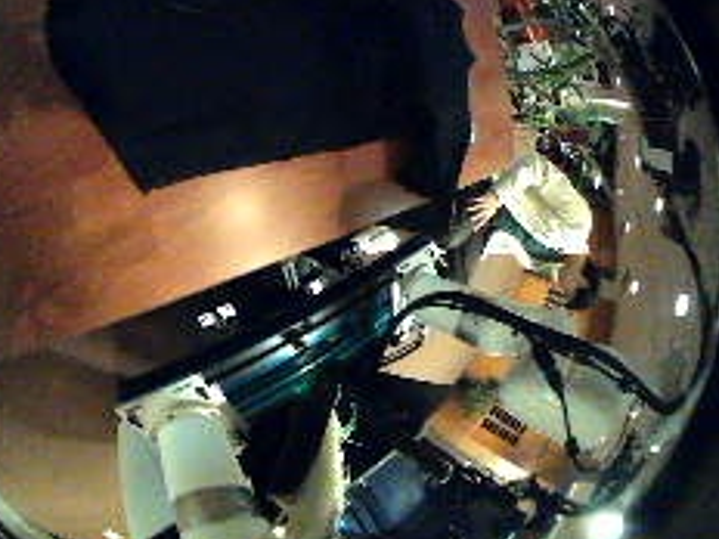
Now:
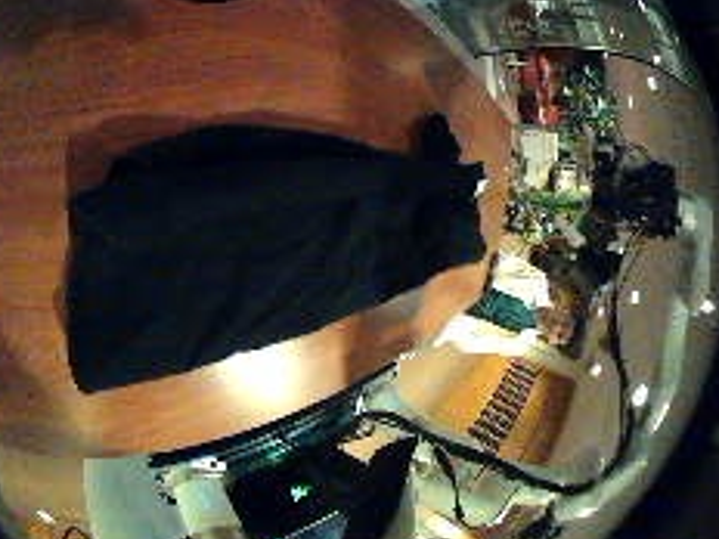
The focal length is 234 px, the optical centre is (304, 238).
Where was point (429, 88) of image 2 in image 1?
out of view
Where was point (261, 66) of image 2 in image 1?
out of view
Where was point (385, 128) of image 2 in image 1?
out of view
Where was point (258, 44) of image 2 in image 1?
out of view
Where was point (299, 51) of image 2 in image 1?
out of view
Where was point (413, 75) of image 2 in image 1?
out of view
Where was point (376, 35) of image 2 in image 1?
out of view
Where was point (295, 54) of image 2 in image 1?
out of view
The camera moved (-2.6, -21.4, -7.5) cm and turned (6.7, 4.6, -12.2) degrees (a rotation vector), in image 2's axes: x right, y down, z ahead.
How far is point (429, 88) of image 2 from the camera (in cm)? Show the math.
In image 1: out of view, so can't triangulate
Estimated depth ≈ 29.4 cm
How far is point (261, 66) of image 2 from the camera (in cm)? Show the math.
In image 1: out of view, so can't triangulate
Estimated depth ≈ 17.1 cm
